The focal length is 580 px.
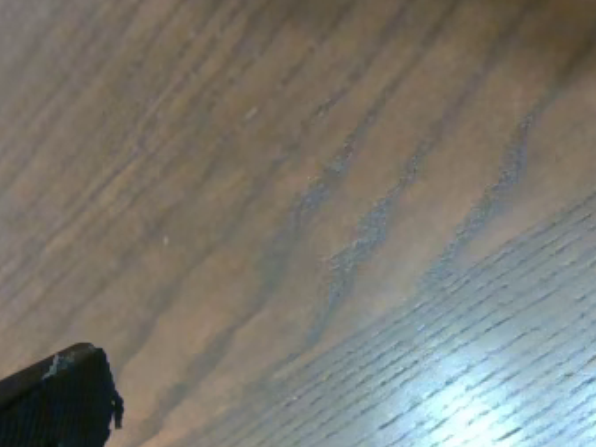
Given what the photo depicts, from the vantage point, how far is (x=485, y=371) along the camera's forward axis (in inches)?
6.79

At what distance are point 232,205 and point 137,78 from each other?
0.05 metres

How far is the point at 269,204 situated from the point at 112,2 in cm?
8.3

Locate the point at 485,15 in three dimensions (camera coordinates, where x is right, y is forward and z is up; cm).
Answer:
(5.1, 14.8, 5.7)

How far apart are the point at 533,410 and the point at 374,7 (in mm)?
129

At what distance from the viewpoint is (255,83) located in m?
0.18

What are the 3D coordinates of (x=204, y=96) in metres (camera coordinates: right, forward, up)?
(-0.029, 0.186, 0.041)

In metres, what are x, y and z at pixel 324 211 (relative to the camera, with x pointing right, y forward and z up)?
(0.009, 0.180, 0.004)

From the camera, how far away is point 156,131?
0.20 m

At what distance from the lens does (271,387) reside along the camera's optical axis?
0.20 meters

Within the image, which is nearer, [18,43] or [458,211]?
[458,211]

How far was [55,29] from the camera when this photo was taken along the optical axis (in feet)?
0.66

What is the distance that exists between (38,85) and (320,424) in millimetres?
152

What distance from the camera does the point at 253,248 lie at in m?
0.19

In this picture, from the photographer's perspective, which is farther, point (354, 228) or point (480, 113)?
point (354, 228)

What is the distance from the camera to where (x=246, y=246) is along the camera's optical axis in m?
0.19

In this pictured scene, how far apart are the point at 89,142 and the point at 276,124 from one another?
7.0cm

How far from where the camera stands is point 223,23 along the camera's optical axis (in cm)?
17.7

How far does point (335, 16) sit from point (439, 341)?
10.3 centimetres

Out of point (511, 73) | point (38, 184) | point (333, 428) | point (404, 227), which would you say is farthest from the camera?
point (38, 184)

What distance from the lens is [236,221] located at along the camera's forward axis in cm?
19.3

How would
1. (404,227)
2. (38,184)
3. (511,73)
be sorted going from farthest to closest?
(38,184)
(404,227)
(511,73)
